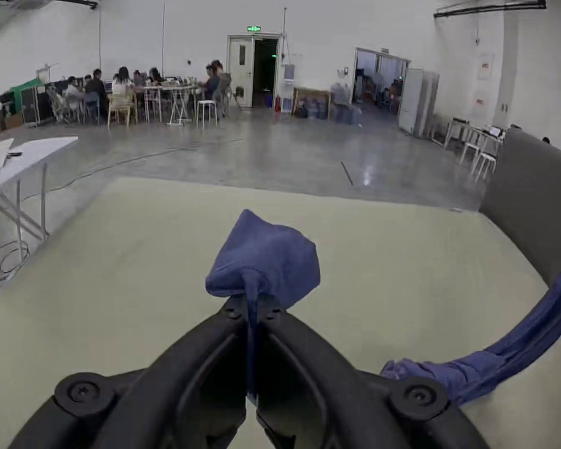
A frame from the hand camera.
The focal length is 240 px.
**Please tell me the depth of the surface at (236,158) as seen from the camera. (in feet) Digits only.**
9.1

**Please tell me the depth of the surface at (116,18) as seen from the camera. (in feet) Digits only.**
13.8

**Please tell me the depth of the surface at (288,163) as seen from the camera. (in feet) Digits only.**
9.2

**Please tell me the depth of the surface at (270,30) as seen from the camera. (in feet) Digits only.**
16.3

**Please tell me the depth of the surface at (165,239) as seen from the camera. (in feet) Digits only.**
2.3

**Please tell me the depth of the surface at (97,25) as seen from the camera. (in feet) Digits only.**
13.6

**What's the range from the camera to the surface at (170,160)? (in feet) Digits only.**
8.3

